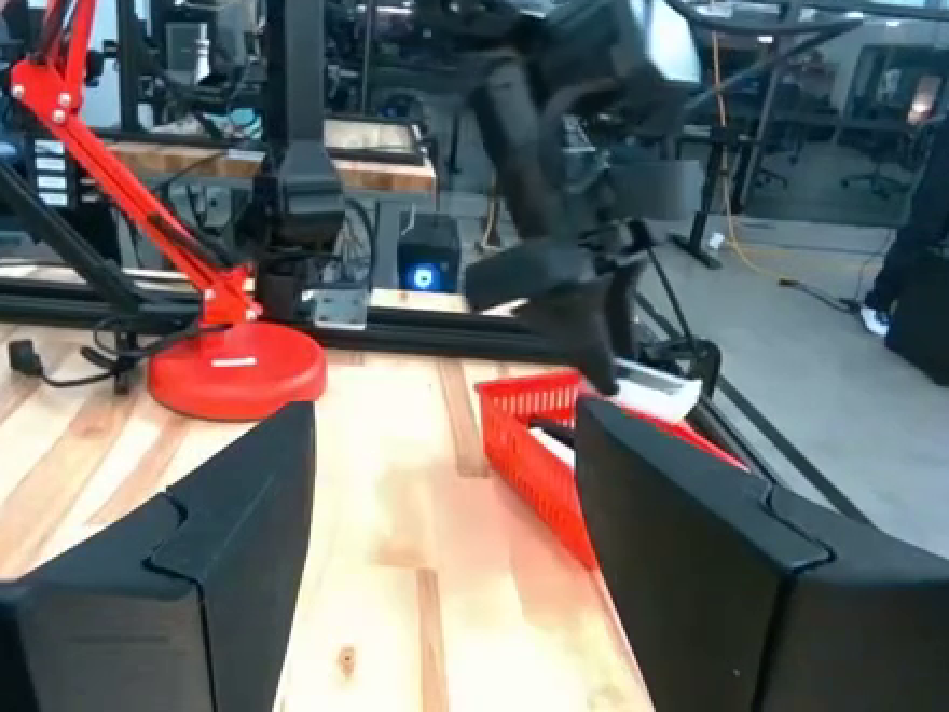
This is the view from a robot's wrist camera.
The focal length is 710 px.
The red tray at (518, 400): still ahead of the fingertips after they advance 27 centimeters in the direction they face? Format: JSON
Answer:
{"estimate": true}
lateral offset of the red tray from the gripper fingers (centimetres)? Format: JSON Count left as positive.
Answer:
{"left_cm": -8.0}
